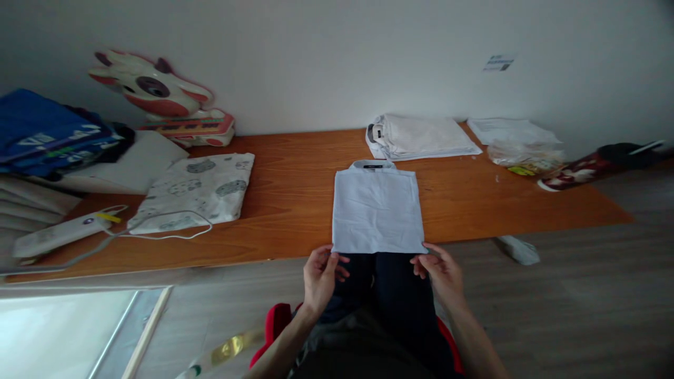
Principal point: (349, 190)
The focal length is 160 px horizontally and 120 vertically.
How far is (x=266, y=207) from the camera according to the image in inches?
17.88

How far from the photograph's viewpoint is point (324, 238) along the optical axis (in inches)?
15.65

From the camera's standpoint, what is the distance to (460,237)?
0.404 m

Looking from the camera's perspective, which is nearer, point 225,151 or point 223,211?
point 223,211

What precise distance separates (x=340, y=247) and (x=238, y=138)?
0.685 meters

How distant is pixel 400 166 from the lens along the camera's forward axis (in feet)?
1.826

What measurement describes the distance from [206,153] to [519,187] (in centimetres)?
106.1

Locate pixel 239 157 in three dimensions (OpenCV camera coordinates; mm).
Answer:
(-376, -149, 558)

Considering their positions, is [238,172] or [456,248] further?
[456,248]

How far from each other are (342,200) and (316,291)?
0.858 ft

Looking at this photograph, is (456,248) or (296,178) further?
(456,248)

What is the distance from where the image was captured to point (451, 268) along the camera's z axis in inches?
13.18

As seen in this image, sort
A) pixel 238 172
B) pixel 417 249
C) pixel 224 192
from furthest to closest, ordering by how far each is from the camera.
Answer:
pixel 238 172, pixel 224 192, pixel 417 249

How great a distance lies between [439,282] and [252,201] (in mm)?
518

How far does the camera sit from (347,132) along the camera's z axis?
65.9 centimetres

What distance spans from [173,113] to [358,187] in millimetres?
651

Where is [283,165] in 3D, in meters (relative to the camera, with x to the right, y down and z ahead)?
(-0.222, -0.108, 0.547)

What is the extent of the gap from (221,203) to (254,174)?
0.150m

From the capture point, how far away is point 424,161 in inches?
22.43

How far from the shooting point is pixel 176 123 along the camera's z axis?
53.2cm

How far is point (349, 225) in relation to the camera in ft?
1.325

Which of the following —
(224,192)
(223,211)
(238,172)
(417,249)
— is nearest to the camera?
(417,249)

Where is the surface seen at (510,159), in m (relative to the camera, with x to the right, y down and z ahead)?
(0.501, -0.125, 0.507)
